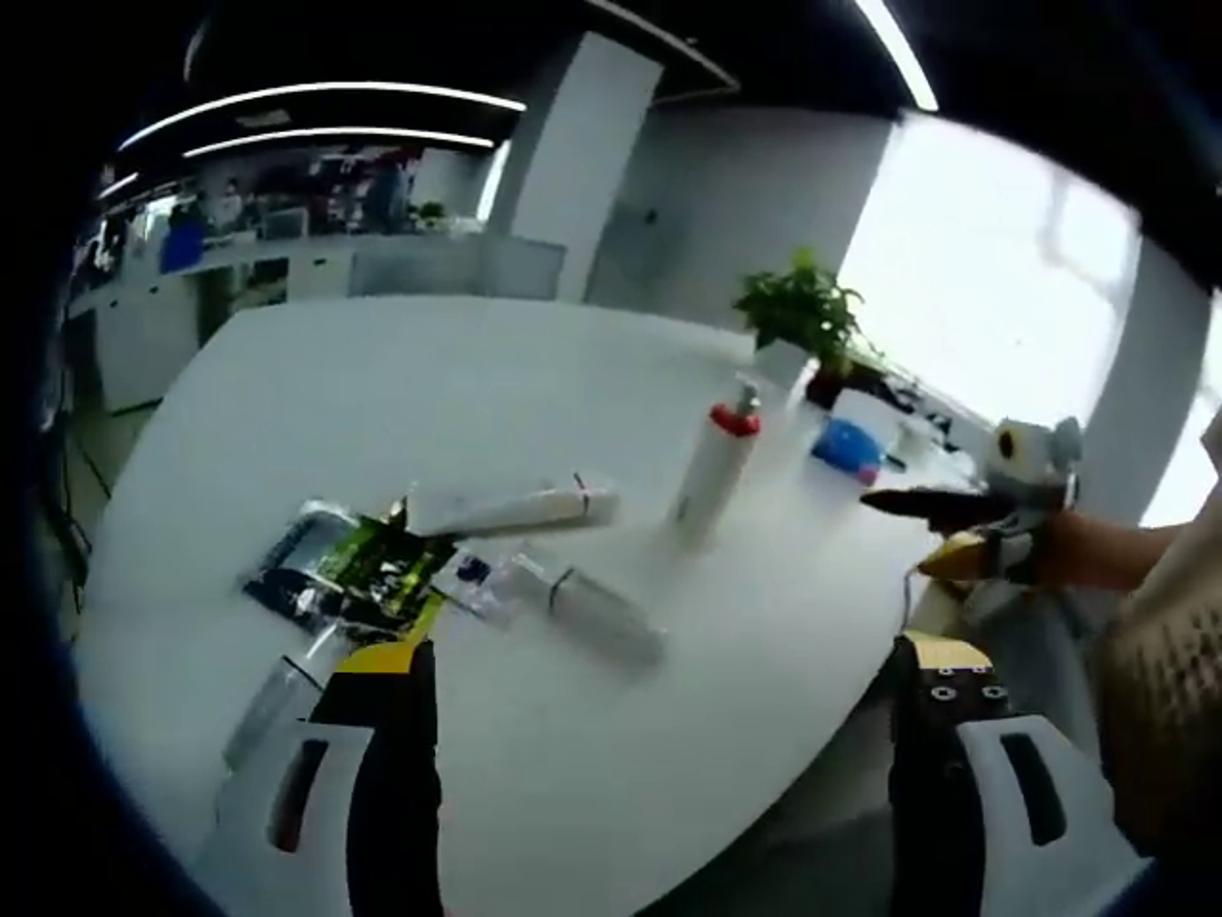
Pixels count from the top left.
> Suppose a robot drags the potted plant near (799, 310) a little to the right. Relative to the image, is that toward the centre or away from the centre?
Away from the centre.
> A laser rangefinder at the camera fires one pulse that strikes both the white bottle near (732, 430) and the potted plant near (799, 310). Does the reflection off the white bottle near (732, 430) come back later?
No.
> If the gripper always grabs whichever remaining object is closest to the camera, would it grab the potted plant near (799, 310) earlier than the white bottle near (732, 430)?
No.
